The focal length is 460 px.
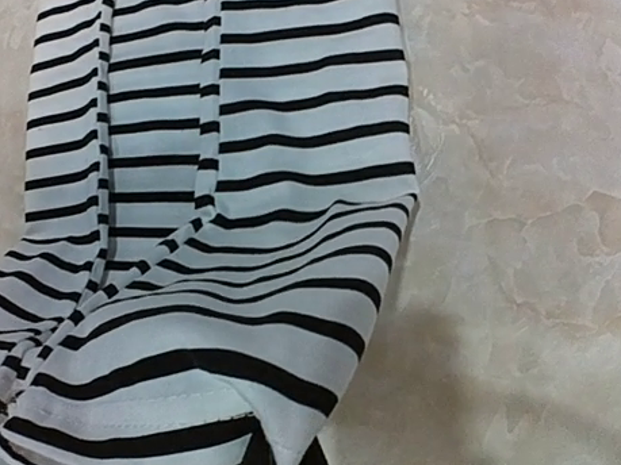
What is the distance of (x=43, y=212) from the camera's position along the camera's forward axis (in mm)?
232

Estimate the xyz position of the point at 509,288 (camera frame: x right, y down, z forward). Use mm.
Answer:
(88, 25, 192)

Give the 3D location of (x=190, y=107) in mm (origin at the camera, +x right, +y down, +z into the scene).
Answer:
(-60, -63, 220)

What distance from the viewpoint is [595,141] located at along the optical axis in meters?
0.18

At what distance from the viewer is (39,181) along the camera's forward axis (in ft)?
0.77

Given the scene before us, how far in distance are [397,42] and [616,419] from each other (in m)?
0.21

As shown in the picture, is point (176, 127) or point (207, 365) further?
point (176, 127)

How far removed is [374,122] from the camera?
0.655 ft

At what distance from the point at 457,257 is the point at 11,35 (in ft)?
1.02

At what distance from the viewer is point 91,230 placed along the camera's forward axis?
22.3 centimetres

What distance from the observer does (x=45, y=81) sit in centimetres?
23.6

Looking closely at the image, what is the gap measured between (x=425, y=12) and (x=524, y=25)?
4.9 centimetres

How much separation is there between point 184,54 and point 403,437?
0.22 meters

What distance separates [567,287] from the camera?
7.34 inches

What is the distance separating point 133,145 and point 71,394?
14.4 centimetres

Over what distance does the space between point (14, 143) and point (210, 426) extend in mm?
242

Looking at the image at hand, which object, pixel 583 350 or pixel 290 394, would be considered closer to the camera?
pixel 290 394

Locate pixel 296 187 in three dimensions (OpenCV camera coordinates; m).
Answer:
(-0.006, -0.020, 0.204)

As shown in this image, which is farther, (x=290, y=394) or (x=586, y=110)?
(x=586, y=110)

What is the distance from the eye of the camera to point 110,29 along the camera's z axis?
0.23 m

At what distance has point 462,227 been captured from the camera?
19.6 centimetres
